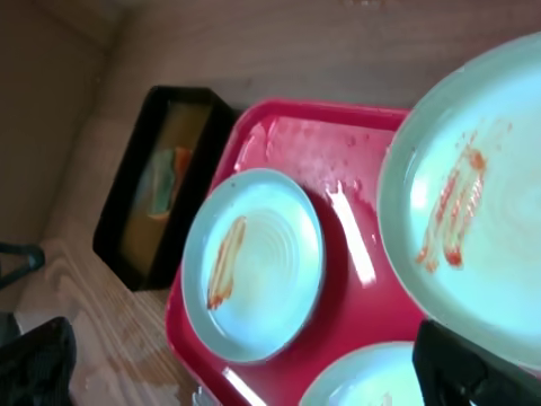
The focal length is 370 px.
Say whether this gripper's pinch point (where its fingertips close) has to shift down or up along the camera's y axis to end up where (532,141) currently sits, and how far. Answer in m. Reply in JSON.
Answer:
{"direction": "up", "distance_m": 0.072}

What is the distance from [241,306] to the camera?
36.0cm

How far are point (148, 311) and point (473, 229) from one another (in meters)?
0.384

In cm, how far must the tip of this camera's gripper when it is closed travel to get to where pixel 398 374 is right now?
19.9

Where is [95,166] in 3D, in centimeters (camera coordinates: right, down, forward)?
(-35.0, -7.3, 70.4)

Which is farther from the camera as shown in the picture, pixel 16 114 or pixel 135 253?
pixel 16 114

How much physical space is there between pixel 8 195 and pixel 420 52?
33.01 inches

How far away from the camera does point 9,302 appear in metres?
0.808

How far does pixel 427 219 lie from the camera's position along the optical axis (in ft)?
0.859

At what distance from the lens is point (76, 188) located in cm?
74.2

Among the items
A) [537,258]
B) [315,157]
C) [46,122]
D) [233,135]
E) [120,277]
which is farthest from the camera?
[46,122]

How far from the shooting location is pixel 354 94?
34.6cm

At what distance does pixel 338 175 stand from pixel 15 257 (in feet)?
1.063

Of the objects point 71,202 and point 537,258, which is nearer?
point 537,258

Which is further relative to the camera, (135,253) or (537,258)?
(135,253)

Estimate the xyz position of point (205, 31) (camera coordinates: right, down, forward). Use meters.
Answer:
(-0.101, -0.267, 0.559)

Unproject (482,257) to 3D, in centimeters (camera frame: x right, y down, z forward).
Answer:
(13.3, 3.4, 23.8)

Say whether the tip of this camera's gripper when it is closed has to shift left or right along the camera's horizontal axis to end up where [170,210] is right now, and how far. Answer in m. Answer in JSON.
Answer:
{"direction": "left", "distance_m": 0.120}

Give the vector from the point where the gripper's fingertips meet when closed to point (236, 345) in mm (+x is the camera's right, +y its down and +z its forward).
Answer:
(-26, 101, 251)

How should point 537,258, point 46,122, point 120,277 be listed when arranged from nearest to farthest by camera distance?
point 537,258 < point 120,277 < point 46,122

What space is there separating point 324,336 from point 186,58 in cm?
47.4

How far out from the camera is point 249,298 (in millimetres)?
356

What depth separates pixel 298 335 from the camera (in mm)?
311

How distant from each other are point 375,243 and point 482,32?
7.00 inches

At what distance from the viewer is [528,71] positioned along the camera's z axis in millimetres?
227

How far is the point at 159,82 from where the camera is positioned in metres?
0.617

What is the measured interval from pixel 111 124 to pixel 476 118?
0.654 m
